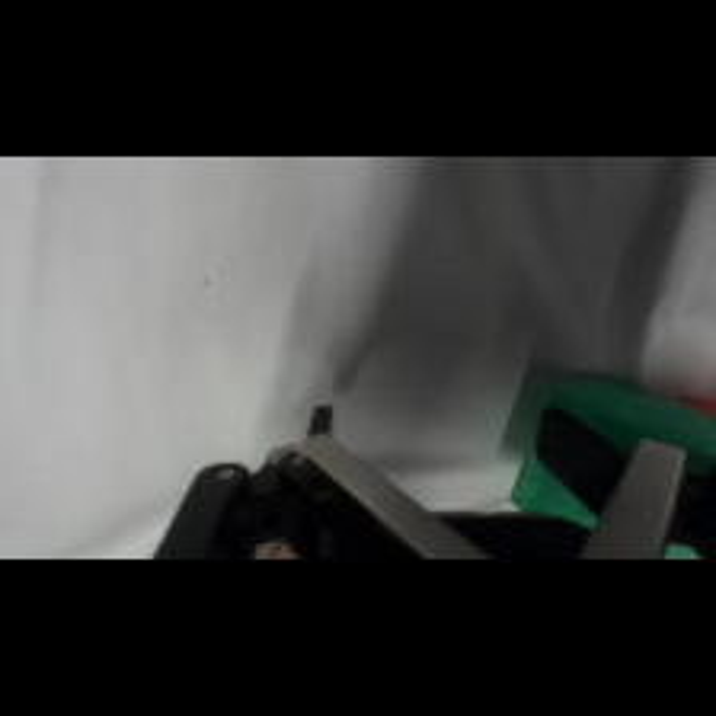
Point 334,308 is at a depth of 0.169m.
Measured from the camera, the farther of point 212,461 and the block at 596,461 is point 212,461.
The z-distance from the camera to point 199,231 is 0.162m.
The distance of the block at 596,461 from point 212,461 is about 0.164m.
Comparing how far point 564,250 and point 119,439 are from the camera, the nearer is point 564,250.
Point 247,458 has a depth from the camera of 0.191m.
Taking depth into account, point 334,308 and point 119,439 are 0.126m apart.
